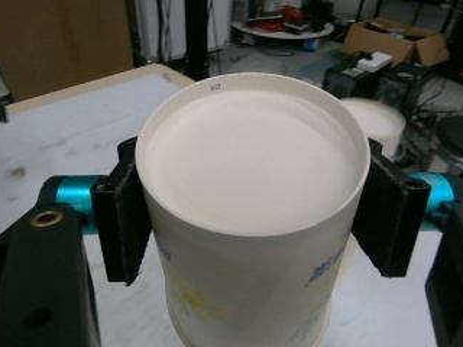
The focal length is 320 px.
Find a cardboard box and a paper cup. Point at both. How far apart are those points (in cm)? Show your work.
Cardboard box: pixel (415, 45), depth: about 215.8 cm
Paper cup: pixel (252, 145), depth: about 8.9 cm
Offset in the image plane: about 159.9 cm
Depth offset = 215.8 - 8.9 = 206.9 cm
Total distance = sqrt(offset in the image plane^2 + depth offset^2) = sqrt(159.9^2 + 206.9^2) = 261.5 cm
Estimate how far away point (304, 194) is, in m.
0.08
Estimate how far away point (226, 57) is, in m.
2.59
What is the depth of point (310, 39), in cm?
275.1
